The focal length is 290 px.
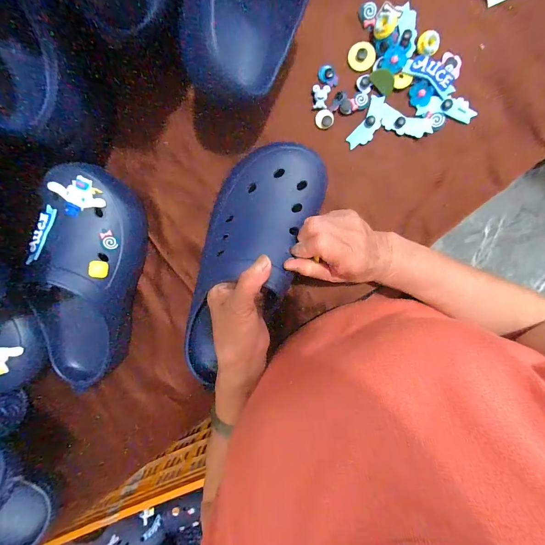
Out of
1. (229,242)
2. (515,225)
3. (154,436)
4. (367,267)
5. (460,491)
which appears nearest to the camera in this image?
(460,491)

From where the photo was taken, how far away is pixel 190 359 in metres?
0.344

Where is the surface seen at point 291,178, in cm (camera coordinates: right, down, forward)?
(2.0, -9.6, 29.7)

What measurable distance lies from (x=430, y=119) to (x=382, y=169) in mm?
70

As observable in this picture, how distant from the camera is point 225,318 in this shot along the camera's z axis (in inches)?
10.63

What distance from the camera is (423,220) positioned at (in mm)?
340

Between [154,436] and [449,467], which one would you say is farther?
[154,436]

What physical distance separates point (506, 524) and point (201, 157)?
39.2 cm

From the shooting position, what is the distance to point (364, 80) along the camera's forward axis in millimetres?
328

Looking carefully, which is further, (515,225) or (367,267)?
(515,225)

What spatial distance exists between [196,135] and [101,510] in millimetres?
891

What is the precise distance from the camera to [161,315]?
38.5 centimetres

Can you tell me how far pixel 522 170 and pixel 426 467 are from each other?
0.336m

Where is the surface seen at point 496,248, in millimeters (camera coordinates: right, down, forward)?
(715, -75, 928)

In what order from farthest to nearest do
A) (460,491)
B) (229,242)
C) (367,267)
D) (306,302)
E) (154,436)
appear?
(154,436), (306,302), (229,242), (367,267), (460,491)

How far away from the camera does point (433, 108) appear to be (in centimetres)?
32.6

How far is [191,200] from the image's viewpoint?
36.6 cm

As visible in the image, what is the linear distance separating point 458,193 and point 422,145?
0.228 feet

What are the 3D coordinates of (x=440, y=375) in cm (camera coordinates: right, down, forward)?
(10.7, 6.5, 18.5)

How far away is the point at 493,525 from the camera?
13.6 cm

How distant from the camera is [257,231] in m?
0.297

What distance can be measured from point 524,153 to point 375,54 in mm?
198

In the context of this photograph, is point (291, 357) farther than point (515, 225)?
No
